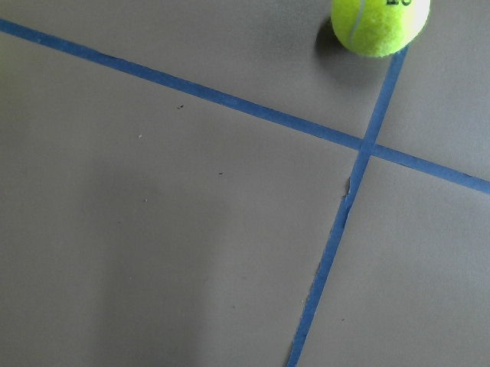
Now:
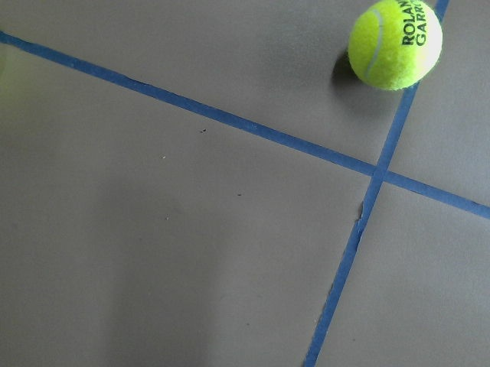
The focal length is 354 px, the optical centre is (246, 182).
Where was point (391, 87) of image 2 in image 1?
[377, 53]
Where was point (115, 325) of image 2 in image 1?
[97, 312]
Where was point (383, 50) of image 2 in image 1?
[367, 12]
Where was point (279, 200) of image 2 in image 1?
[262, 178]
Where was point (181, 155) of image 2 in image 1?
[158, 133]
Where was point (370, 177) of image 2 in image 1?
[357, 151]
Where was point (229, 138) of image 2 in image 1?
[208, 113]
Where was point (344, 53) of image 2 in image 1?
[327, 19]
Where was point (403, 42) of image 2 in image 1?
[388, 2]
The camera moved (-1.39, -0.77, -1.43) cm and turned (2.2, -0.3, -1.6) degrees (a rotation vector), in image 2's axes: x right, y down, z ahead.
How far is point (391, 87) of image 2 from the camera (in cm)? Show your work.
In image 1: (377, 53)
Lens distortion: small
Corrected for the turn = (377, 53) rotated by (-2.2, 0.3, 1.6) degrees = (381, 72)
Parallax in y = 72 − 87 = -15 px
Pixels from centre = 72 − 182 = -110 px
Depth = (focal length × move down − pixels from centre × move ahead) ÷ parallax = (354 × (-0.77) − (-110) × (-1.43)) ÷ (-15) = (-272.58 − 157.3) ÷ (-15) = -429.88 ÷ (-15) = 28.7 cm
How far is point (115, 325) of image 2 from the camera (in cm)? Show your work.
In image 1: (97, 312)
Lens distortion: small
Corrected for the turn = (97, 312) rotated by (-2.2, 0.3, 1.6) degrees = (93, 323)
Parallax in x = 93 − 115 = -22 px
Pixels from centre = 93 − 246 = -153 px
Depth = (focal length × move right − pixels from centre × move ahead) ÷ parallax = (354 × (-1.39) − (-153) × (-1.43)) ÷ (-22) = (-492.06 − 218.79) ÷ (-22) = -710.85 ÷ (-22) = 32.3 cm
